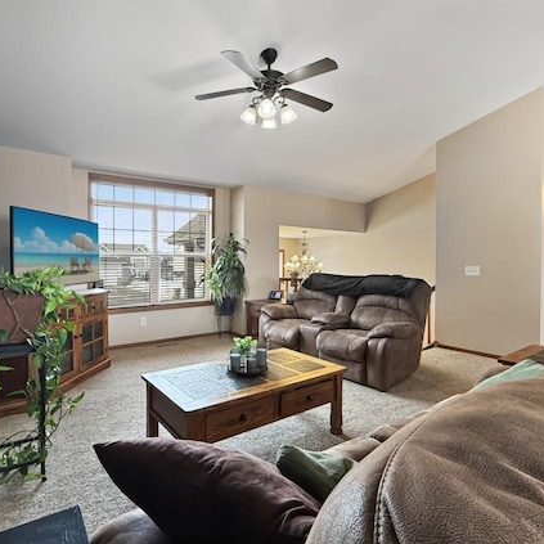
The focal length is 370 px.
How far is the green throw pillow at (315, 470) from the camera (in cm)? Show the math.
Opposite edges: (282, 446), (336, 485)
Actual size ≈ 16.8 cm
Size in the image = sqrt((336 - 282)^2 + (485 - 446)^2) = 67 px
Distance = focal length * actual size / size in the image = 370 * 16.8 / 67 = 92.8 cm
